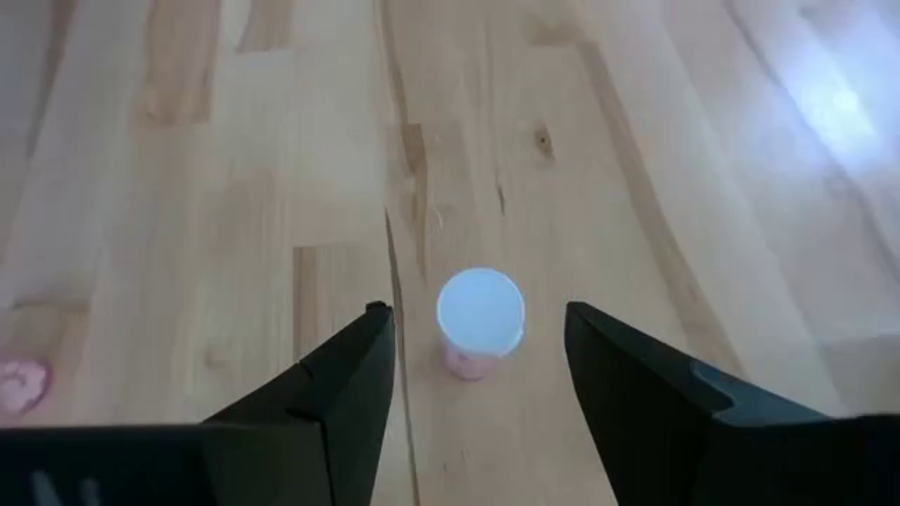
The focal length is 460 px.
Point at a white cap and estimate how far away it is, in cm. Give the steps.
Pixel: (480, 300)
Edge pixels: (438, 312), (523, 312)
Apparent span = 523 - 438 = 85 px
True span ≈ 2.5 cm
Depth = focal length × true span / apparent span = 460 × 2.5 / 85 = 13.5 cm
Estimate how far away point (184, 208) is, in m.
0.217
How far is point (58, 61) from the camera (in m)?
0.256
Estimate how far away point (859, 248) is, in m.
0.210
